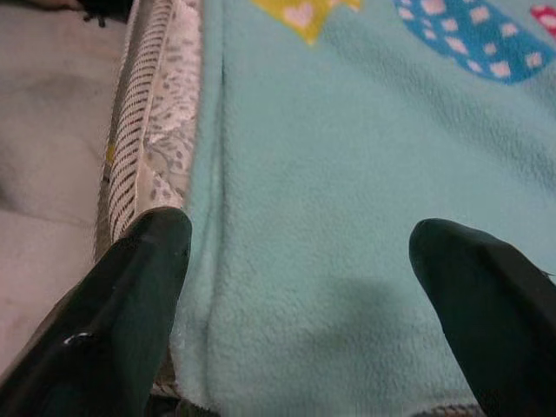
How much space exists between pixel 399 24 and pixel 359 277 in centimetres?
18.8

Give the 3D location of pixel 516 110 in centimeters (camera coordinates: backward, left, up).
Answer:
(-21.2, -14.4, 5.9)

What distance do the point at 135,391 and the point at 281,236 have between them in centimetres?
7.4

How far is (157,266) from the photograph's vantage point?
0.244 feet

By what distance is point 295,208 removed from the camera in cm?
13.8

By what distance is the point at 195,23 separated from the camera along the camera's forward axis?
18.3 cm

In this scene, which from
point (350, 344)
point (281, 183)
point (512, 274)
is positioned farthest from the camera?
point (281, 183)

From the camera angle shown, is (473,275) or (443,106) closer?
(473,275)

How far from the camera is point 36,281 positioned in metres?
0.505

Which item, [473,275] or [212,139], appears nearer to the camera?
[473,275]

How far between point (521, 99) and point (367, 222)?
0.523 ft

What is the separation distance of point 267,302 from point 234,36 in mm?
142

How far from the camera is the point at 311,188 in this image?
145mm

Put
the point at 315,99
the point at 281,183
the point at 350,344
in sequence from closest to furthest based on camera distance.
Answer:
the point at 350,344 < the point at 281,183 < the point at 315,99

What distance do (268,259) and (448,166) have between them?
106 mm

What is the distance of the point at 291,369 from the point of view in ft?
0.377

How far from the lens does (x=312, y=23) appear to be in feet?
0.686

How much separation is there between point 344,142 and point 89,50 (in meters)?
0.837

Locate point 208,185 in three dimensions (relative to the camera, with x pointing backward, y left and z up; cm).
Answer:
(-13.5, 2.7, 0.8)

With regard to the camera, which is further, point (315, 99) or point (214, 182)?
point (315, 99)

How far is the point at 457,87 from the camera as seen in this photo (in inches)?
8.28

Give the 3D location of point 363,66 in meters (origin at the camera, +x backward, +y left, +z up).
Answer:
(-0.199, -0.048, 0.080)

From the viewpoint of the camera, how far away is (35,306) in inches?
19.31
